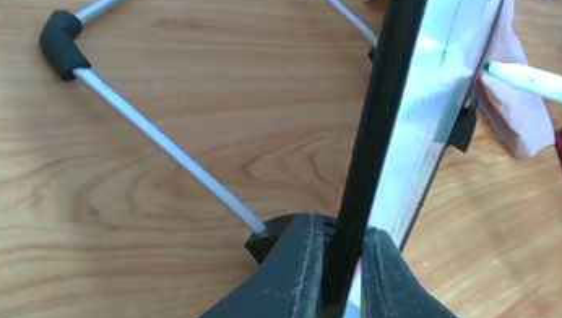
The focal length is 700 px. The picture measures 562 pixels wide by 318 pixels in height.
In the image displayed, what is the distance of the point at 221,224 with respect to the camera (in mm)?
254

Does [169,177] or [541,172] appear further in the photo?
[541,172]

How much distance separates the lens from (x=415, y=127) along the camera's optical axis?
0.151m

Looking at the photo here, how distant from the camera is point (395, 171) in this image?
140 millimetres

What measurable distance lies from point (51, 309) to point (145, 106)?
0.276ft

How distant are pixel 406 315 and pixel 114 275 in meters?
0.141

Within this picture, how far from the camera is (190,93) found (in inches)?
10.85

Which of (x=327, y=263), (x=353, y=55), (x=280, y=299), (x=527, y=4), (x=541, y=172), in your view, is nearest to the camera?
(x=280, y=299)

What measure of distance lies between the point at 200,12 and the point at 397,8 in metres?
0.210

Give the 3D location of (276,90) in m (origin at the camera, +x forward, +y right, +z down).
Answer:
(0.312, -0.001, -0.031)

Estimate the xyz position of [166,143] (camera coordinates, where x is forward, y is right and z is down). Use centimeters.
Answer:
(24.9, -3.9, -0.5)

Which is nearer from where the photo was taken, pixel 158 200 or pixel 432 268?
pixel 158 200

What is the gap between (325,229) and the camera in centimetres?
13.8

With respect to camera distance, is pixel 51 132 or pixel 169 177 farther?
pixel 169 177

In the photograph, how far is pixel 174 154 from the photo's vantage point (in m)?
0.250

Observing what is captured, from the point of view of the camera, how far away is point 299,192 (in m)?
0.290

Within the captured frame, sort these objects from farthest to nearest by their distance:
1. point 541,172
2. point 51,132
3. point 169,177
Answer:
point 541,172 > point 169,177 > point 51,132

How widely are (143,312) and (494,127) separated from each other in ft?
0.961

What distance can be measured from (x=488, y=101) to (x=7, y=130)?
0.992 ft

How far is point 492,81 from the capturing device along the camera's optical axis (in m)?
0.424

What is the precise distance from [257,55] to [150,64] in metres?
0.061

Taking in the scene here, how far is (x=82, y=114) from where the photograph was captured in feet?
0.774

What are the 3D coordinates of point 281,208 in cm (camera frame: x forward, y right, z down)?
(27.7, 0.1, 1.9)
